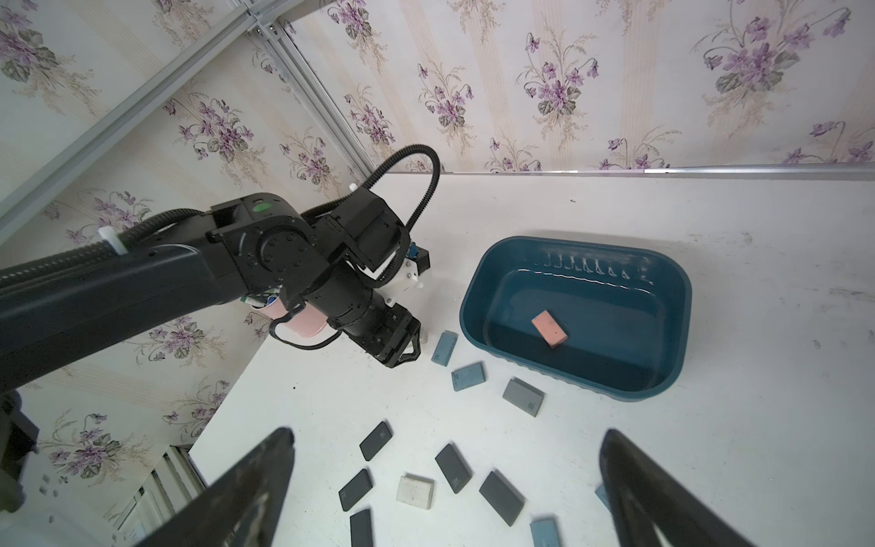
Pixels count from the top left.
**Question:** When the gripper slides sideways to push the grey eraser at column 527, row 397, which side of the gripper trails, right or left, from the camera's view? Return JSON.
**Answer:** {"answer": "left"}

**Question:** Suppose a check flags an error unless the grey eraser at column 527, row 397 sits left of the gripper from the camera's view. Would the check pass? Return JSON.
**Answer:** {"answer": "no"}

